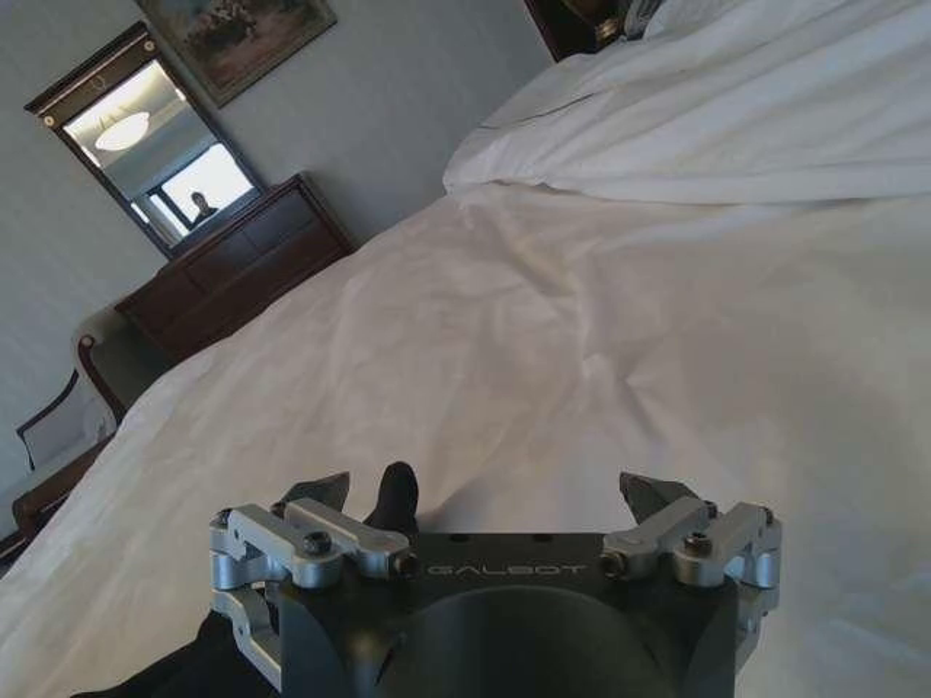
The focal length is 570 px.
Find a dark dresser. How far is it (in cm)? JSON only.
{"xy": [208, 291], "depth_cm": 294.2}
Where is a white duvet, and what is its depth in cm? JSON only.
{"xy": [528, 342], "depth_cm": 50.3}
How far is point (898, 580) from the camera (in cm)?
19.0
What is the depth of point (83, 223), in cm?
314.2
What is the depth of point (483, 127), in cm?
147.3
